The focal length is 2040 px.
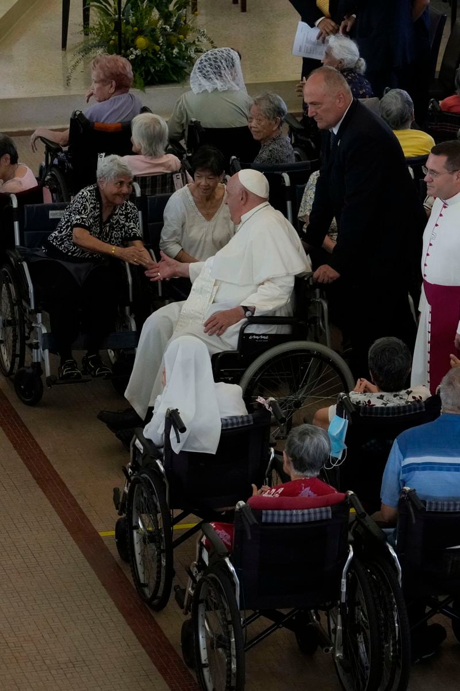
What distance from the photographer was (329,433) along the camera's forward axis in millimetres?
6182

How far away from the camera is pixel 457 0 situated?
19014 millimetres

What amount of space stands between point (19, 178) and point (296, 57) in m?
8.59

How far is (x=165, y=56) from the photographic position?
1601 centimetres

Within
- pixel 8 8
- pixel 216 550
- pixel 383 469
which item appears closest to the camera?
pixel 216 550

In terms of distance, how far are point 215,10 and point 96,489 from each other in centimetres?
1223

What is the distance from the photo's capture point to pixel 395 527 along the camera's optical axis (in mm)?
5749

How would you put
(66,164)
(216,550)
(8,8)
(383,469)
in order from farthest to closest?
(8,8) > (66,164) > (383,469) > (216,550)

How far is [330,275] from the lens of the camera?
325 inches

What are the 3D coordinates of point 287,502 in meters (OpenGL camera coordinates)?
(0.15, -0.41, -5.37)

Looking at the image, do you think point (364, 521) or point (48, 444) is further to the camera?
point (48, 444)

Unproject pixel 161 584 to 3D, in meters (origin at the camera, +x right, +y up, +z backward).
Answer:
(-0.21, -0.74, -6.35)

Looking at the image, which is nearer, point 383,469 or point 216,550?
point 216,550

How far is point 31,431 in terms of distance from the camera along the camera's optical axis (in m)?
8.73

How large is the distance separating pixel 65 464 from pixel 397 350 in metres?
2.20

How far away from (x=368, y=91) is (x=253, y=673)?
18.4ft

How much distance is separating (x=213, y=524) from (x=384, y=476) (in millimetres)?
511

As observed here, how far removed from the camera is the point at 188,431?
6.15 metres

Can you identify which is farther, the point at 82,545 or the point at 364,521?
the point at 82,545

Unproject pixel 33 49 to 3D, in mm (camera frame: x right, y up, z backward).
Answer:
(-1749, 2622, -18095)

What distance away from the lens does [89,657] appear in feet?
20.3

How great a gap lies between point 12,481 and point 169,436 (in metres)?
1.97

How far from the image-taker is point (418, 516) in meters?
5.33
